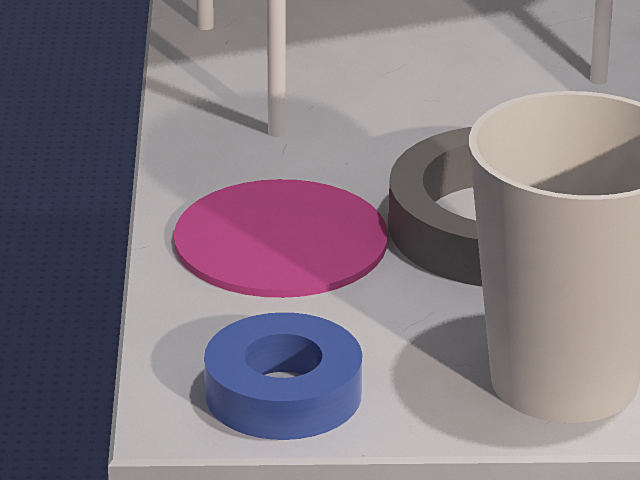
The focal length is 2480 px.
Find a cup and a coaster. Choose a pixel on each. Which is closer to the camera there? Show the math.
Cup: pixel (560, 251), depth ≈ 95.0 cm
Coaster: pixel (280, 238), depth ≈ 111.8 cm
Compare the depths: 95.0 < 111.8
Closer: cup
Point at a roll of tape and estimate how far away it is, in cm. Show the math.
Position in the image: (283, 398)
Opposite edges: (205, 376), (361, 376)
Size in pixels = 361 - 205 = 156 px
True size ≈ 6.3 cm
Distance = focal length * true size / size in pixels = 2480 * 6.3 / 156 = 100.2 cm
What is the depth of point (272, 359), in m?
1.030
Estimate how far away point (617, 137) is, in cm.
100.8
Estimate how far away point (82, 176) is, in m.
2.774
